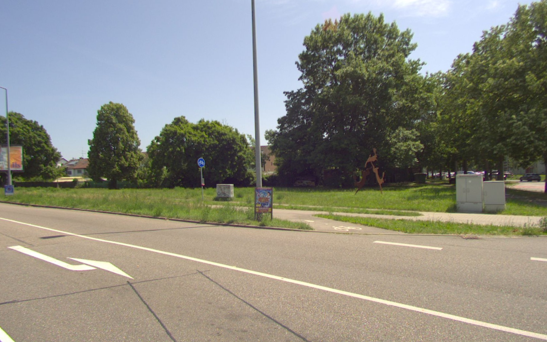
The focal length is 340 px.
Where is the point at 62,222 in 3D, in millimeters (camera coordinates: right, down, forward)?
(-8232, 1958, 12926)

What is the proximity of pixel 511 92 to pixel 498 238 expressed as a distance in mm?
18453

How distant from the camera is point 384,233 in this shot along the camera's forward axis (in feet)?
31.0

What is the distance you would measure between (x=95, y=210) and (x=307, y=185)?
128 feet

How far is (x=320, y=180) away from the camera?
178 ft

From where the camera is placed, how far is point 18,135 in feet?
218

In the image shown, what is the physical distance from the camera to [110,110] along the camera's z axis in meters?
56.6

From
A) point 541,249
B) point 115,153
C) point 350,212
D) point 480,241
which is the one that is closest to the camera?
point 541,249

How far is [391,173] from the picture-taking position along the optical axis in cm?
4667

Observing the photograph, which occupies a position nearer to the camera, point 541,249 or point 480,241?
point 541,249

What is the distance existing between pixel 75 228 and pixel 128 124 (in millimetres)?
53712

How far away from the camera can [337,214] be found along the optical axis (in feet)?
47.9

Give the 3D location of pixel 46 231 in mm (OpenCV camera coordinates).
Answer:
(-7256, 1864, 10571)

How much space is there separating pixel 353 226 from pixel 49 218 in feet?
41.8

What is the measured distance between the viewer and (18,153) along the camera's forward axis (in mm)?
34982

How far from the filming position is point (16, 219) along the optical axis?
1418cm

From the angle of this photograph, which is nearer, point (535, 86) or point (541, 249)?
point (541, 249)

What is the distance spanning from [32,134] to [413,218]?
7502 centimetres

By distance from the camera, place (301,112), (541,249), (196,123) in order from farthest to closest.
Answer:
(196,123) → (301,112) → (541,249)

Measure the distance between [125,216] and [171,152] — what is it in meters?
31.5

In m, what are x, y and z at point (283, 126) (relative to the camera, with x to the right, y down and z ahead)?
(1.27, -5.60, 44.13)

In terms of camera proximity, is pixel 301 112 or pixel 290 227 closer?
pixel 290 227

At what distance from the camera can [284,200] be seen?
23.0 metres
